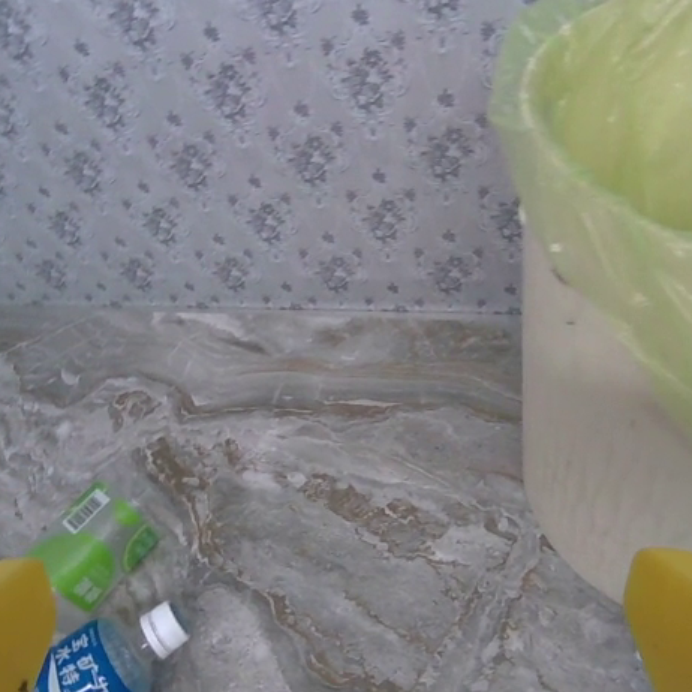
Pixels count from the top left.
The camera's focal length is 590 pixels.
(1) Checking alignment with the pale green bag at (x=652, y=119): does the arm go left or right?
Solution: right
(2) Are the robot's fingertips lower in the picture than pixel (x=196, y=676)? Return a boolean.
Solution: false
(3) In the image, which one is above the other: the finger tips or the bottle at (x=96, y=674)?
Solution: the finger tips
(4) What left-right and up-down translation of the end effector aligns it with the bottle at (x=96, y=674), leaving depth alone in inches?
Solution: left by 5.6 in, down by 9.8 in
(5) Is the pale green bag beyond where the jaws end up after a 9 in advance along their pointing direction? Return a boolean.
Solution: true
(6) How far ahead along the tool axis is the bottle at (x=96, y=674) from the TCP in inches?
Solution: approximately 6.5 in
